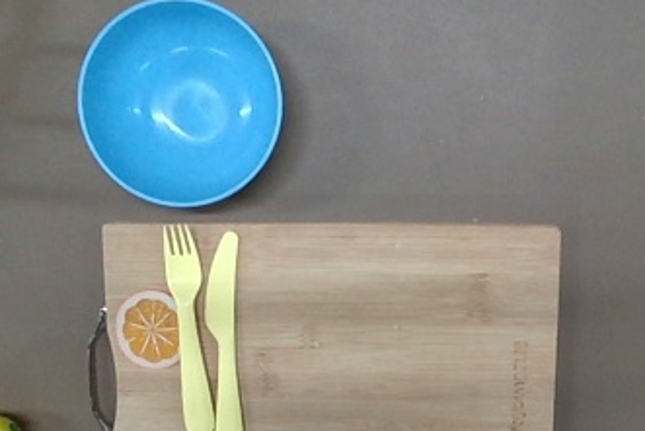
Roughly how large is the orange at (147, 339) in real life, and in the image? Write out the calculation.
True size: about 5.6 cm
Edges: (147, 291), (147, 367)
Apparent size = 367 - 291 = 76 px
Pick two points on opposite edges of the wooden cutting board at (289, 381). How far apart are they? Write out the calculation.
True size: about 31.9 cm
Edges: (117, 381), (554, 381)
Apparent size = 554 - 117 = 437 px
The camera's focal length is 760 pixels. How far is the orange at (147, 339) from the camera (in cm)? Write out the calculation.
Depth = focal length * true size / apparent size = 760 * 5.6 / 76 = 56.0 cm
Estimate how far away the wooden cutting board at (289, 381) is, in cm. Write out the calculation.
Depth = focal length * true size / apparent size = 760 * 31.9 / 437 = 55.5 cm
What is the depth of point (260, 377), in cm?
55.3
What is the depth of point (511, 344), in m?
0.54
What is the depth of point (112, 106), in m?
0.51
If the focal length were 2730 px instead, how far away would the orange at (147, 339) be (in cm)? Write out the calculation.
Depth = focal length * true size / apparent size = 2730 * 5.6 / 76 = 201.2 cm
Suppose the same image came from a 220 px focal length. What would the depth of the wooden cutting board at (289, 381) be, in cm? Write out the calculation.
Depth = focal length * true size / apparent size = 220 * 31.9 / 437 = 16.1 cm
